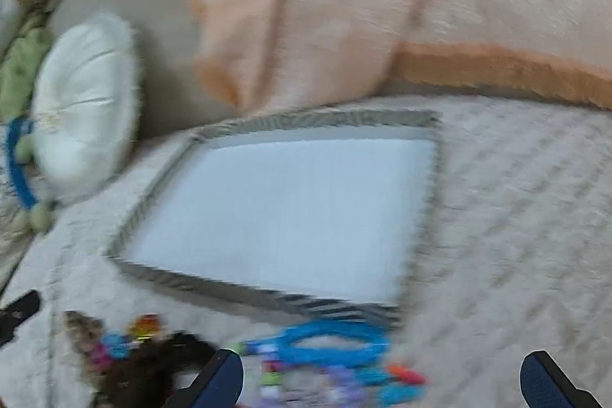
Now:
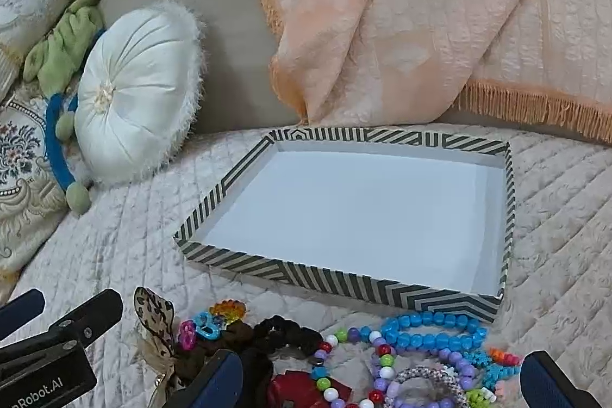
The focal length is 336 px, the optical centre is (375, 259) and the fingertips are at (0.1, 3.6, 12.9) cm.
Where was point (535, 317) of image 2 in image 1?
[455, 321]
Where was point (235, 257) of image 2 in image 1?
[148, 271]
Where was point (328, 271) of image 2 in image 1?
[222, 283]
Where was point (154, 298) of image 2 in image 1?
[82, 320]
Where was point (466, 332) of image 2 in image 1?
[365, 343]
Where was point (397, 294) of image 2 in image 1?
[285, 303]
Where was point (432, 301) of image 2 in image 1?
[319, 309]
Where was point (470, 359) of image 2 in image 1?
[365, 376]
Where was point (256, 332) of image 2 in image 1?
[161, 348]
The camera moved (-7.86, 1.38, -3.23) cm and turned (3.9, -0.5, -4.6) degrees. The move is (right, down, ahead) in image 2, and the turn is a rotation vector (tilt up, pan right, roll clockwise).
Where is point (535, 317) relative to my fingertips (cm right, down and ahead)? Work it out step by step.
In image 1: (455, 321)
Lens distortion: too large to triangulate
Estimated depth ≈ 24.9 cm
Right of the camera ≈ 13.0 cm
Down from the camera ≈ 4.7 cm
From the fingertips = (right, down, depth) - fingertips = (13.0, 4.7, 24.9) - (0.1, 3.6, 12.9) = (12.9, 1.1, 12.0) cm
Would closing now pinch that exact spot? no
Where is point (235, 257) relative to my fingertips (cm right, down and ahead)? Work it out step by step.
In image 1: (148, 271)
Lens distortion: too large to triangulate
Estimated depth ≈ 29.3 cm
Right of the camera ≈ -13.0 cm
Down from the camera ≈ -0.2 cm
From the fingertips = (right, down, depth) - fingertips = (-13.0, -0.2, 29.3) - (0.1, 3.6, 12.9) = (-13.1, -3.8, 16.4) cm
Would closing now pinch that exact spot? no
